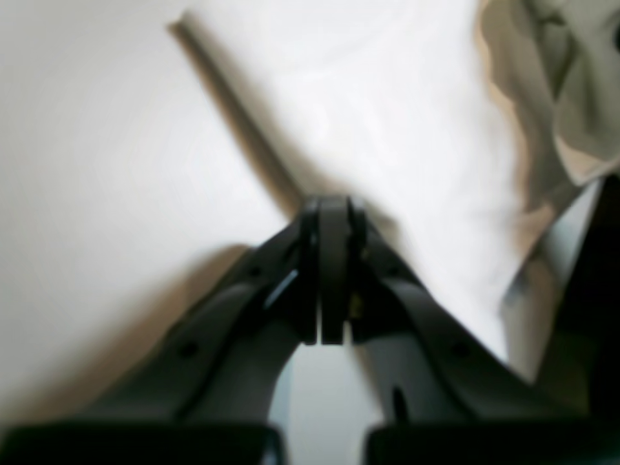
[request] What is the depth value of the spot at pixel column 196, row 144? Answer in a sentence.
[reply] It's roughly 13 centimetres from the lens.
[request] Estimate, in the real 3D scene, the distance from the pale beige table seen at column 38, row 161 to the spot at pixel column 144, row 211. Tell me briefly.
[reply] Around 3 centimetres.
